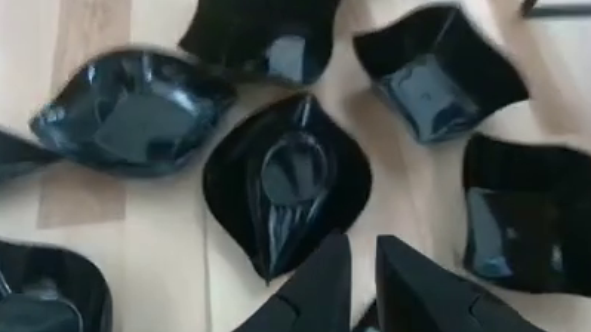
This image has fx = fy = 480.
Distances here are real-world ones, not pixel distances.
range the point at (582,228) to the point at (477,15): 0.185 meters
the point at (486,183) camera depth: 0.279 meters
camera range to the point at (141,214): 0.276 meters
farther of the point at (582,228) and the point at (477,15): The point at (477,15)
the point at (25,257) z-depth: 0.243 meters
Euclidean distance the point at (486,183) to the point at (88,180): 0.232 meters
